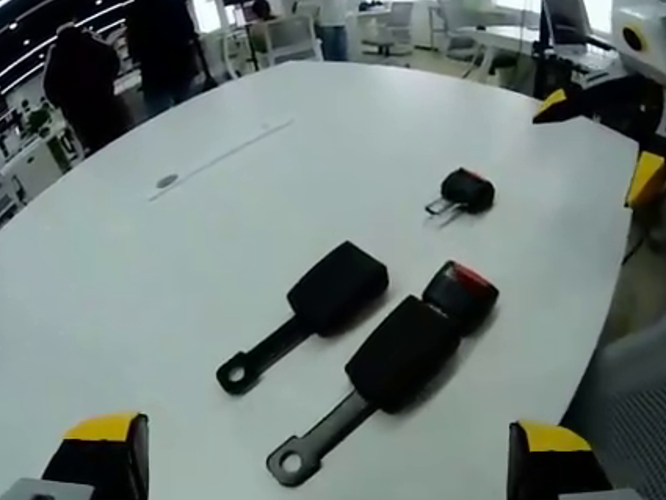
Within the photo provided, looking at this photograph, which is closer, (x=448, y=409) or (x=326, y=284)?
(x=448, y=409)

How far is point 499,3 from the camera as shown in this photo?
2.596m

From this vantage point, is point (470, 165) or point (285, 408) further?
point (470, 165)

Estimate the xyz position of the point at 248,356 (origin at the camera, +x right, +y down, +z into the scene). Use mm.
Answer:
(-65, 83, 242)

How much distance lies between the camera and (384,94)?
616 millimetres

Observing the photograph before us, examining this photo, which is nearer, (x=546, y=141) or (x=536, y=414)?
(x=536, y=414)

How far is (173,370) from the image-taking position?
0.242 m

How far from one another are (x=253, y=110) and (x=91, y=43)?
1349 mm

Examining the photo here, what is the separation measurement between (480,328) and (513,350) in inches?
1.28

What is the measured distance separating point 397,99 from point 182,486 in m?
0.665

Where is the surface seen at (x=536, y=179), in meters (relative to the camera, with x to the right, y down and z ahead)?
(0.263, -0.093, 0.364)

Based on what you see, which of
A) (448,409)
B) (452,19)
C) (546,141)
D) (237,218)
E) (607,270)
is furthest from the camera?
(452,19)

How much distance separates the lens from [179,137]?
613 millimetres

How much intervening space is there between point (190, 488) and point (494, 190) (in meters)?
0.397

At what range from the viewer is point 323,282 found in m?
0.254

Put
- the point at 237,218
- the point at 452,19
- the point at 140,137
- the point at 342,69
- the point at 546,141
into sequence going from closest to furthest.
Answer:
the point at 237,218
the point at 546,141
the point at 140,137
the point at 342,69
the point at 452,19

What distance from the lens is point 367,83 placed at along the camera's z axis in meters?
0.684

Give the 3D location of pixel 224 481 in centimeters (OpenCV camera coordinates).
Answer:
(-7.2, 15.6, 17.5)

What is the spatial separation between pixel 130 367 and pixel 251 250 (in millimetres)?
169

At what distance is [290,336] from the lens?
255mm

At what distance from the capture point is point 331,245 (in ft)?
1.059

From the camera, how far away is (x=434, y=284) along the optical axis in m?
0.244

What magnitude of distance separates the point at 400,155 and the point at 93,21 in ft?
12.513
